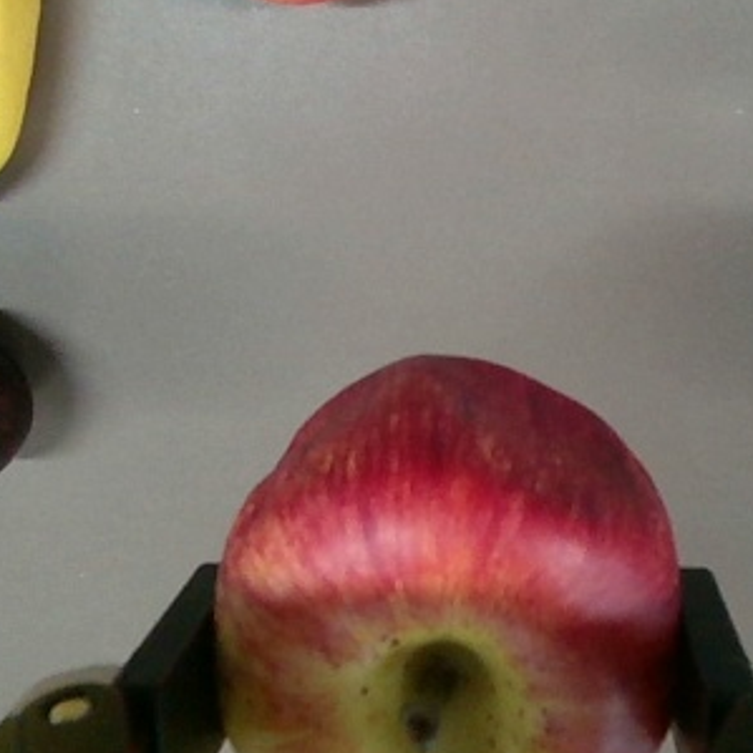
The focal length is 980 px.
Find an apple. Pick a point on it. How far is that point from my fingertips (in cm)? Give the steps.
Where the fingertips would meet: at (453, 639), depth: about 16.4 cm
Apple: at (447, 588), depth: about 12.3 cm
Forward = object depth - fingertip depth = 12.3 - 16.4 = -4.1 cm
Right of the fingertips: about 0.2 cm
Down from the fingertips: about -2.2 cm
Distance = sqrt(forward^2 + right^2 + down^2) = sqrt((-4.1)^2 + 0.2^2 + (-2.2)^2) = 4.7 cm
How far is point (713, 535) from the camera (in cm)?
37.8
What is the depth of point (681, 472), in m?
0.37
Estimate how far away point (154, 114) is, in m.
0.34
